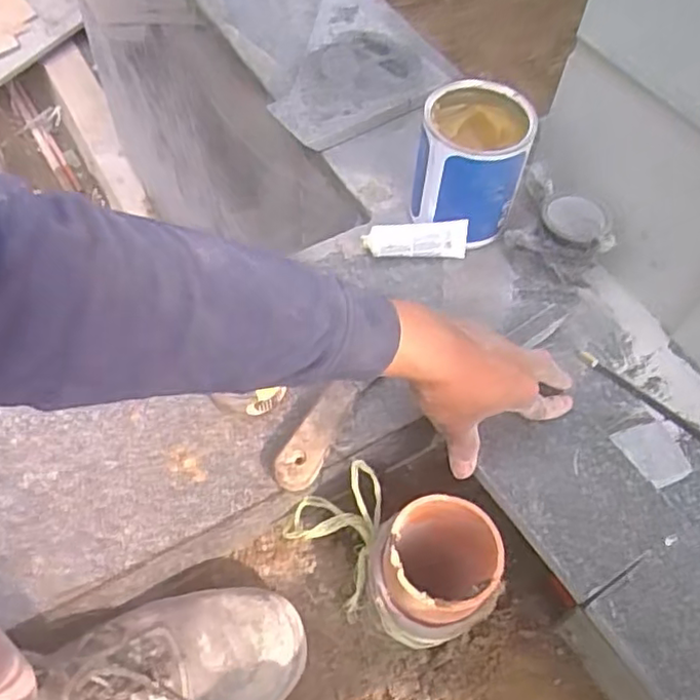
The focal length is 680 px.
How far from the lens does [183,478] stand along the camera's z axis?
539mm

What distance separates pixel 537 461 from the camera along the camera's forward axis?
52.1cm

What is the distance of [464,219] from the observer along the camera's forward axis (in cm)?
65.1

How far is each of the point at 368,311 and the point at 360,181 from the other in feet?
1.28

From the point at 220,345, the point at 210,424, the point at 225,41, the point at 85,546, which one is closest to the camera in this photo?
the point at 220,345

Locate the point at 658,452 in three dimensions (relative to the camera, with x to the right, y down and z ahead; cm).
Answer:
(24.9, 8.3, 55.0)

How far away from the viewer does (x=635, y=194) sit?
645mm

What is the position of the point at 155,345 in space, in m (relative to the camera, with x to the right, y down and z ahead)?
(-0.094, -0.002, 0.330)

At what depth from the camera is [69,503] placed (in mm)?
525

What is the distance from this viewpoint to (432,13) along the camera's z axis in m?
1.21

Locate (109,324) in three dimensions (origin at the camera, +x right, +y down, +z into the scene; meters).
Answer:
(-0.109, -0.011, 0.309)

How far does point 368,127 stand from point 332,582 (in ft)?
1.66

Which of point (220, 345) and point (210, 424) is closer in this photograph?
point (220, 345)

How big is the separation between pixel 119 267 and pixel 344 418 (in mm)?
296

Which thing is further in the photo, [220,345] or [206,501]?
[206,501]

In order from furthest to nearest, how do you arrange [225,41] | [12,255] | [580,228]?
[225,41] > [580,228] > [12,255]

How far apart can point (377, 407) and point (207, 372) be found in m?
0.26

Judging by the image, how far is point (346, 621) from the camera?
1.843 ft

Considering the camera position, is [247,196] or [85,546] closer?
[85,546]

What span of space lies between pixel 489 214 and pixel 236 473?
0.34 meters

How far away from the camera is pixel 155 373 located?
34.4cm

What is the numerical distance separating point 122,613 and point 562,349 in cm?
44.1

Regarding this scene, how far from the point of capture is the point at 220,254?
1.135 feet
